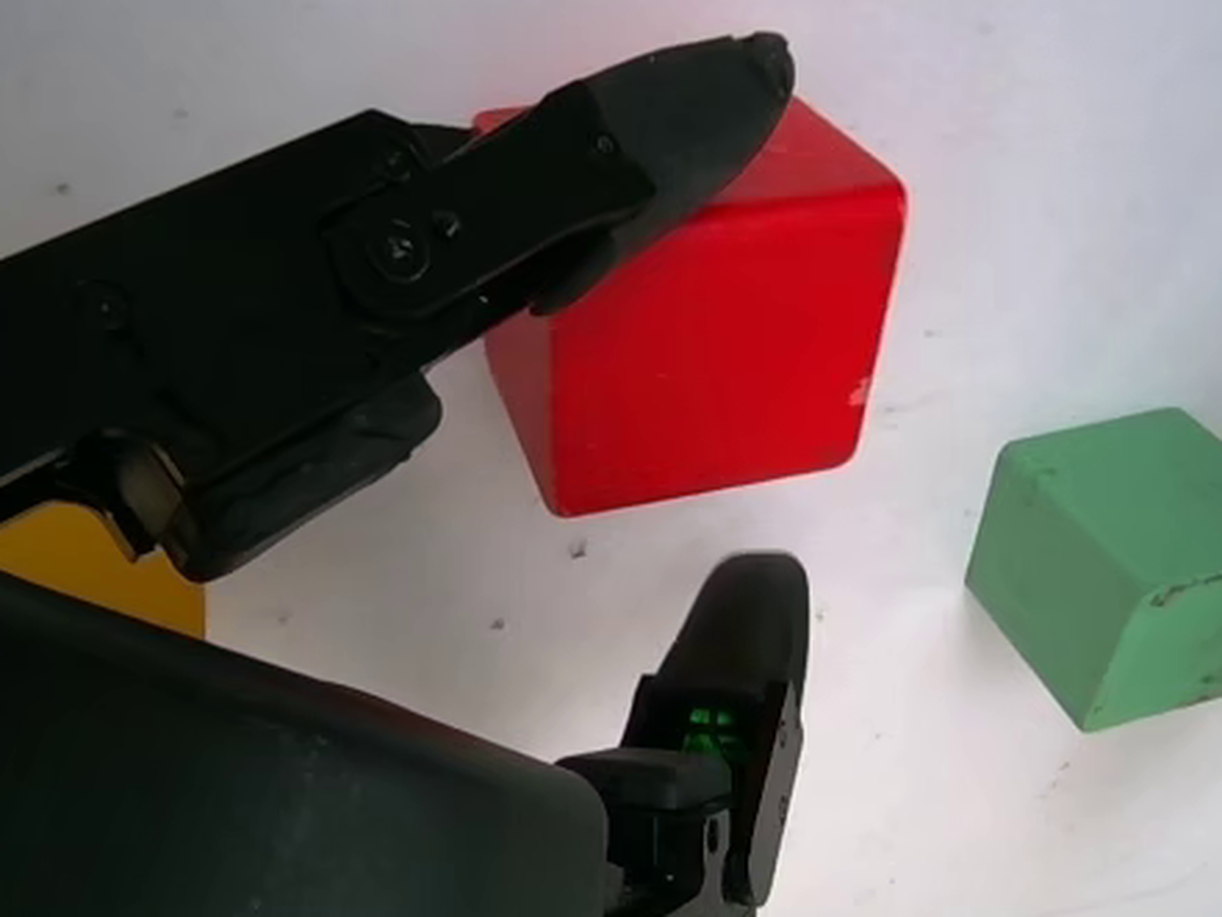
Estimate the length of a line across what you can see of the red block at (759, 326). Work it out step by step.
True size: about 5.8 cm
Opposite edges: (544, 492), (901, 219)
Size in pixels = sqrt((901 - 544)^2 + (492 - 219)^2) = 449 px
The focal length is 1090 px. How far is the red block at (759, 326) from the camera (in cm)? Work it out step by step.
Depth = focal length * true size / size in pixels = 1090 * 5.8 / 449 = 14.1 cm
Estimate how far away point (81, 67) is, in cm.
14.7
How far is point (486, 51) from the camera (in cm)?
15.8
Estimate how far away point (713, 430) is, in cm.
14.9
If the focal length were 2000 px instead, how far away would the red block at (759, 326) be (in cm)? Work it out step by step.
Depth = focal length * true size / size in pixels = 2000 * 5.8 / 449 = 25.8 cm
